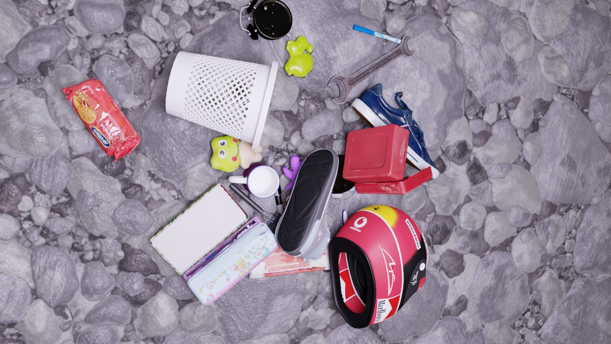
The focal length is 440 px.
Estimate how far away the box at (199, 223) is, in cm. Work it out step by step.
Endpoints: (162, 258), (235, 199)
Real size: about 21.3 cm
Size in pixels = sqrt((235 - 162)^2 + (258 - 199)^2) = 94 px
Depth = focal length * real size / size in pixels = 440 * 21.3 / 94 = 99.7 cm
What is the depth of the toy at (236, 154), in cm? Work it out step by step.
Endpoints: (210, 157), (261, 157)
Real size: about 11.6 cm
Size in pixels = 261 - 210 = 51 px
Depth = focal length * real size / size in pixels = 440 * 11.6 / 51 = 100.1 cm
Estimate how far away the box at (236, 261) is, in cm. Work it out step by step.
Endpoints: (192, 292), (270, 229)
Real size: about 22.6 cm
Size in pixels = sqrt((270 - 192)^2 + (292 - 229)^2) = 100 px
Depth = focal length * real size / size in pixels = 440 * 22.6 / 100 = 99.4 cm
